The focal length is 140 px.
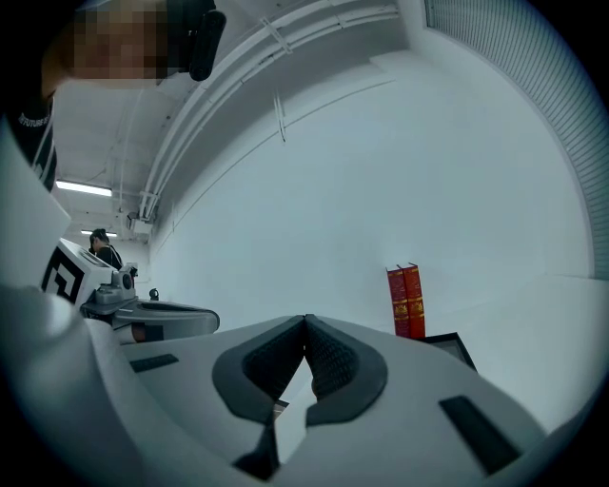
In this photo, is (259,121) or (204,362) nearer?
(204,362)

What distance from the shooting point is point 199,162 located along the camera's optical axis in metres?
1.629

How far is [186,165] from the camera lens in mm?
1700

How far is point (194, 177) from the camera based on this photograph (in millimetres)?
1669

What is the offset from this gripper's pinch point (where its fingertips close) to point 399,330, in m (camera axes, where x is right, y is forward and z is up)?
(0.325, 0.283, -0.238)

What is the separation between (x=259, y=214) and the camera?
0.948 meters

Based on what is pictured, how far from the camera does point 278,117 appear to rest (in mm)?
962

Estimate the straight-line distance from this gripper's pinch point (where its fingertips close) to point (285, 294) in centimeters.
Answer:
74.5

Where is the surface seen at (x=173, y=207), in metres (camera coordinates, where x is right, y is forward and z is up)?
(-2.419, 2.065, 0.672)

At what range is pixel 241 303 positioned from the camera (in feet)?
3.248

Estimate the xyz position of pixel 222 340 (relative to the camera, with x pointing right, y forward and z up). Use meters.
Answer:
(-0.041, 0.057, -0.048)

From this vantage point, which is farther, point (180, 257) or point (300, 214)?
point (180, 257)

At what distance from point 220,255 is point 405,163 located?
4.719ft

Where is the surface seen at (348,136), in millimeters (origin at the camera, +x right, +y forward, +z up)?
(249, 684, 611)

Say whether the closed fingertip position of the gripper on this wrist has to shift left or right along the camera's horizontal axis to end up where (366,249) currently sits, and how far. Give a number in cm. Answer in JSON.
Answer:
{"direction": "right", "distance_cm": 28.8}

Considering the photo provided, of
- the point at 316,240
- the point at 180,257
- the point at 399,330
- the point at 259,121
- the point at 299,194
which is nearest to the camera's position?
the point at 399,330

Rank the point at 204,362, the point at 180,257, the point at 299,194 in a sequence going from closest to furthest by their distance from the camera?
the point at 204,362, the point at 299,194, the point at 180,257

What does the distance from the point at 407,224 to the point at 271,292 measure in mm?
818

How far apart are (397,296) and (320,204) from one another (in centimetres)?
55.2

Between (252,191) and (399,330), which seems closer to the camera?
(399,330)

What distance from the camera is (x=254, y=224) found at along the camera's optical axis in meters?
0.963

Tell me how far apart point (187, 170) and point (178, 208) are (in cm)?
65.0

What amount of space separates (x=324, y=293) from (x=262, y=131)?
1356 millimetres

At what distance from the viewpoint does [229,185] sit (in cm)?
116.6

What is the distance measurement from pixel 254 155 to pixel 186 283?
1758 mm

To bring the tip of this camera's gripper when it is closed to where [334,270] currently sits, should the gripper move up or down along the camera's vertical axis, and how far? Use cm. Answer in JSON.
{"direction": "down", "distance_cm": 7.6}

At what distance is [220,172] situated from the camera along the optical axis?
128.3 centimetres
